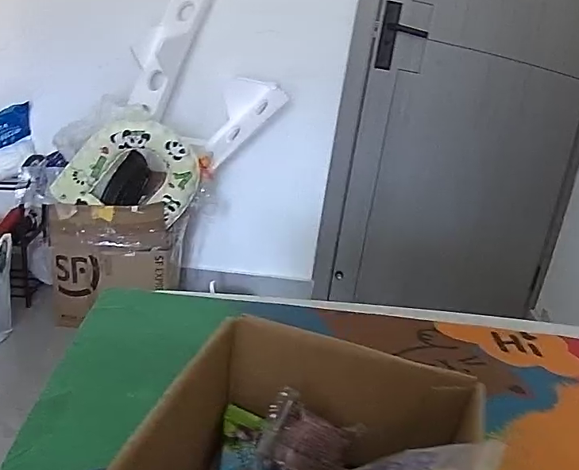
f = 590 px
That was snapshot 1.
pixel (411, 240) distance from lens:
2.07 metres.
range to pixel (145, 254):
1.74 metres.
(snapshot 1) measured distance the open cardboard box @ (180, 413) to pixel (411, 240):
1.85 metres.
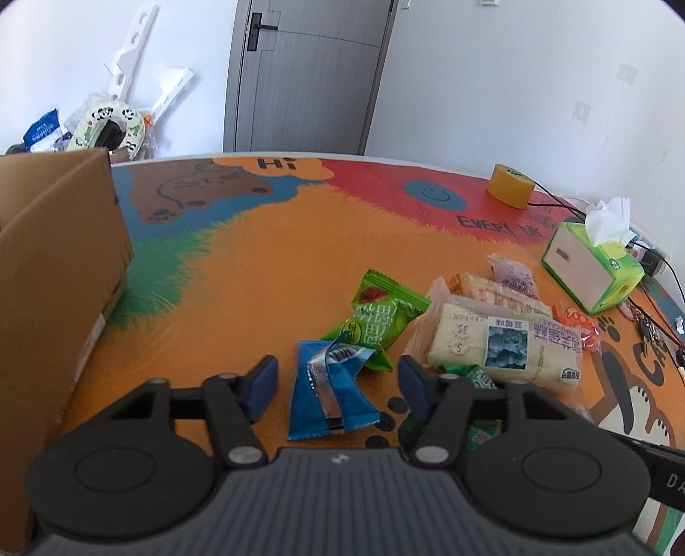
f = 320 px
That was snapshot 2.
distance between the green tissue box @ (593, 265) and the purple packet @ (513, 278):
0.12 metres.
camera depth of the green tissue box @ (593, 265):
0.25 metres.
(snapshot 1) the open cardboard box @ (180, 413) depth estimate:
0.29 metres.
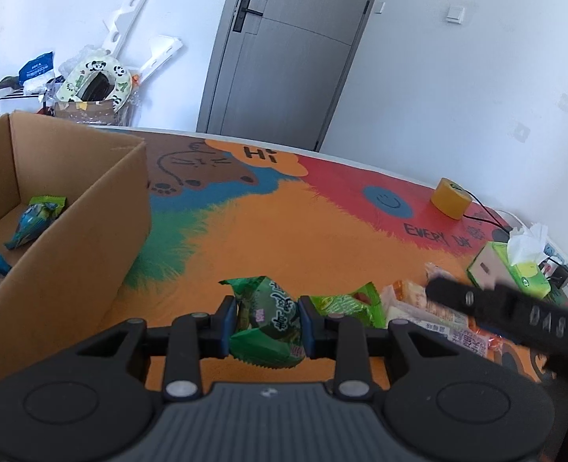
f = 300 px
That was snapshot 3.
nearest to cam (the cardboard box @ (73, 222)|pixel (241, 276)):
The cardboard box @ (73, 222).
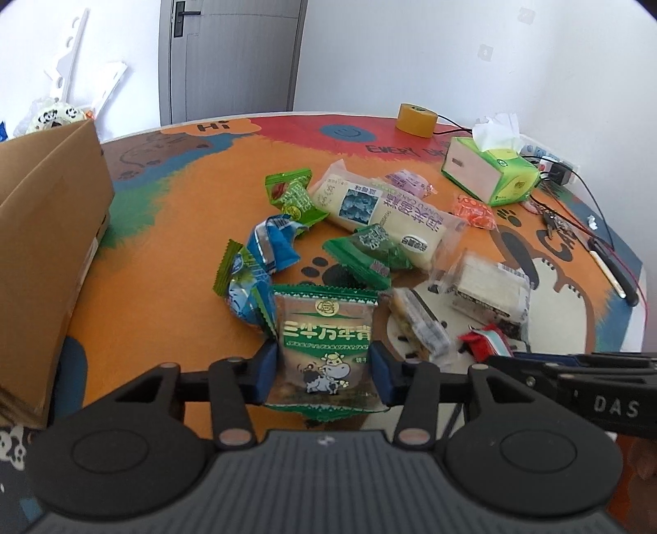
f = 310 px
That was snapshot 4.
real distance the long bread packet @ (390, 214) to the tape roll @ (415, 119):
0.40 metres.
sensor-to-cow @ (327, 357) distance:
0.13 metres.
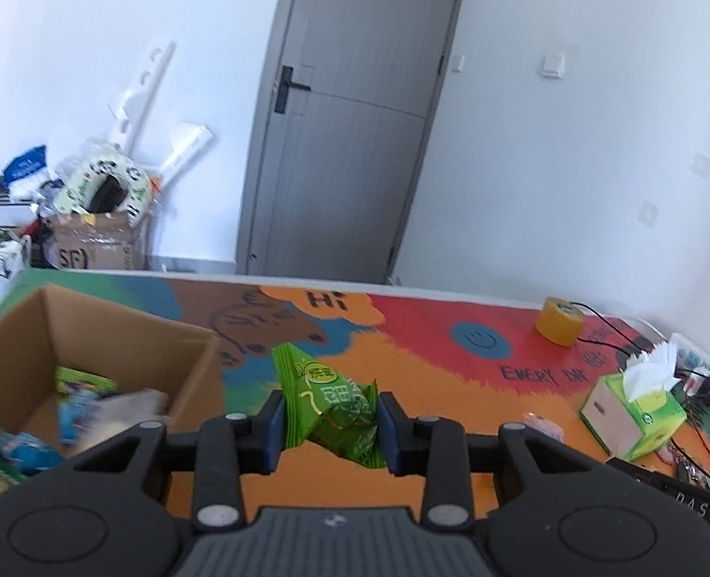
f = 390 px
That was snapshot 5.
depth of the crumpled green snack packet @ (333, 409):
0.13 metres.
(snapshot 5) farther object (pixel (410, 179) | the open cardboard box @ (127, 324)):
Pixel (410, 179).
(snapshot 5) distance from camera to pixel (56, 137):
1.38 metres.
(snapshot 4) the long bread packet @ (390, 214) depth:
0.23 metres.
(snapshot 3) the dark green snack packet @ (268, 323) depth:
0.13 metres.
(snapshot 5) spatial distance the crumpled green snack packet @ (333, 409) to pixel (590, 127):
1.18 metres.
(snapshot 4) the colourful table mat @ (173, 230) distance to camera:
0.23 metres.
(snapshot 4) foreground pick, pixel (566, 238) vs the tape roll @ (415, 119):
Pixel (566, 238).
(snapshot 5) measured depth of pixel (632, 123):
0.78 metres.
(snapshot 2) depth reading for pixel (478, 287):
0.22 metres.
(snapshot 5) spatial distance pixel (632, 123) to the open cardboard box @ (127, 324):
1.14 metres.
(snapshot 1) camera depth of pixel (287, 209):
2.03 metres.
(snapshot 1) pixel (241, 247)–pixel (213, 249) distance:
0.10 metres.
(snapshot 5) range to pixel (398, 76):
1.72 metres.
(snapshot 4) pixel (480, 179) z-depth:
0.34 metres.
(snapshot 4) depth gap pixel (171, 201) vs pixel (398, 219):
0.04 metres.
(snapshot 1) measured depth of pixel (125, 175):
1.70 metres.
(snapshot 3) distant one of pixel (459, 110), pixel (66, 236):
Pixel (459, 110).
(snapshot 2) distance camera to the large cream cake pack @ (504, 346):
0.17 metres.
